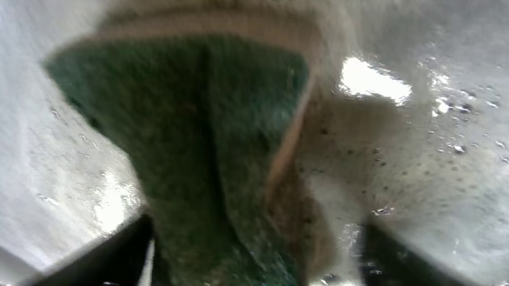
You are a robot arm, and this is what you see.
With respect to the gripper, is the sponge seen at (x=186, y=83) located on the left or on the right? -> left
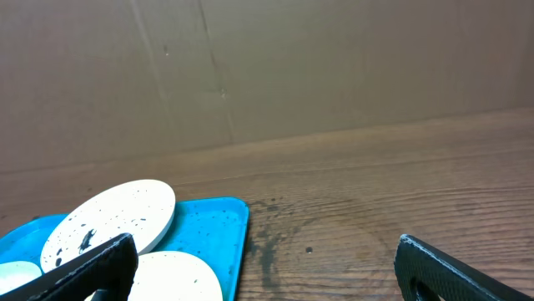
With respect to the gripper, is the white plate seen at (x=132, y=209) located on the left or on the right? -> left
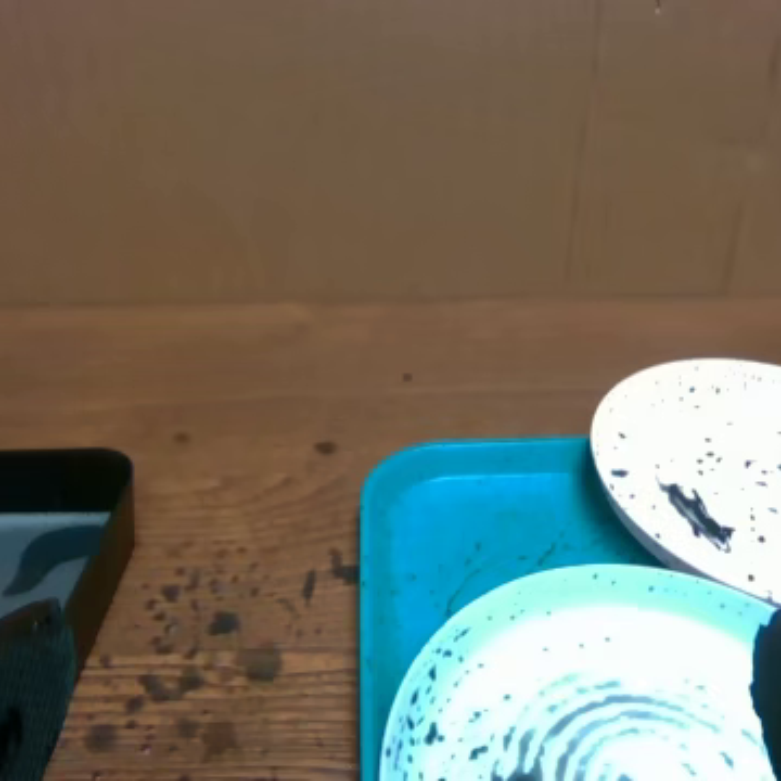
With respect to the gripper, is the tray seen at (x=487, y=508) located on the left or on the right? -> right
